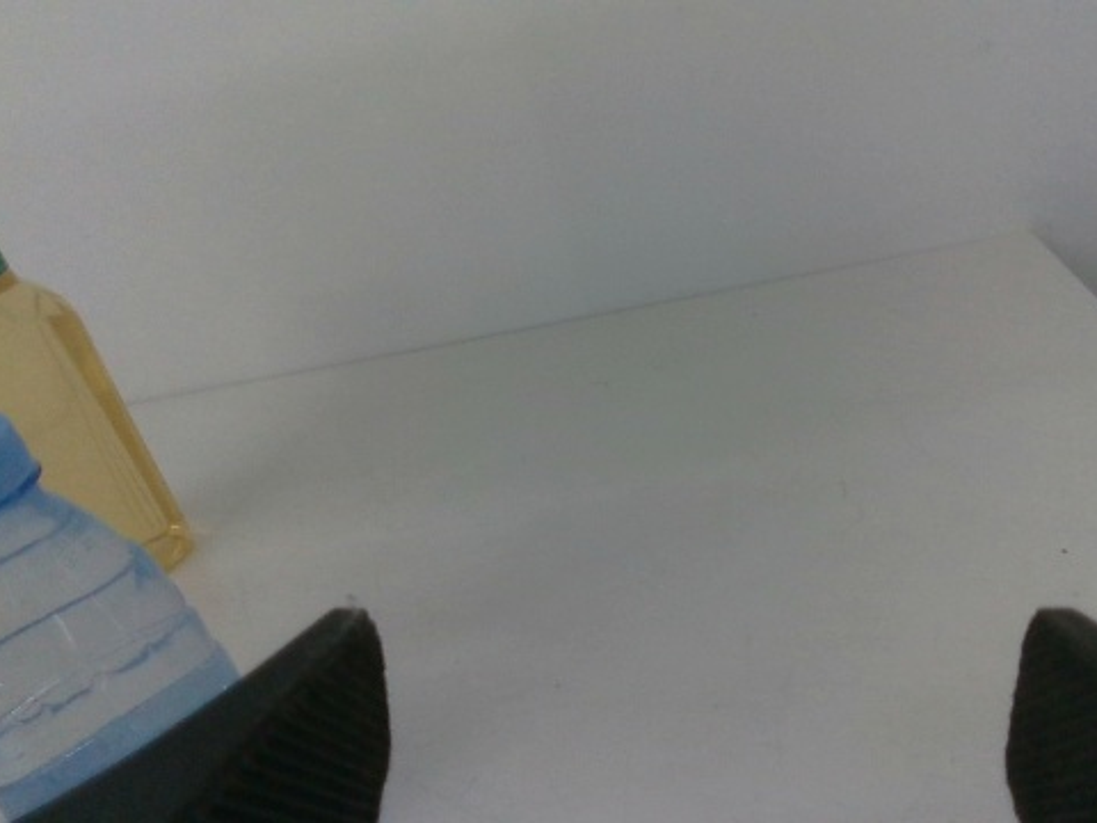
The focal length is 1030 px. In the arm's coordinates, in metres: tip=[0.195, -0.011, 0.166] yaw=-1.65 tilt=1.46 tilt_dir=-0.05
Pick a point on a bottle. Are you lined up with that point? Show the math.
Bottle: at (7, 357)
Where the gripper would land if lowered straight down: below the image
Error right in the image ~ -0.273 m
Error up in the image ~ 0.284 m
Image right, in the arm's axes = (cos(yaw), sin(yaw)) = (cos(-1.65), sin(-1.65)) = (-0.079, -0.997)
Image up, in the arm's axes = (-sin(yaw), cos(yaw)) = (0.997, -0.079)
Move = error right * image right + error up * image up = -0.273 * (-0.079, -0.997) + 0.284 * (0.997, -0.079) = (0.305, 0.250) m
New position = tip + move = (0.195, -0.011) + (0.305, 0.250) = (0.500, 0.239) m
Length of the move = sqrt(0.305**2 + 0.250**2) = 0.394 m
Lined up (within 0.02 m)? 0.394 >= 0.02, so no
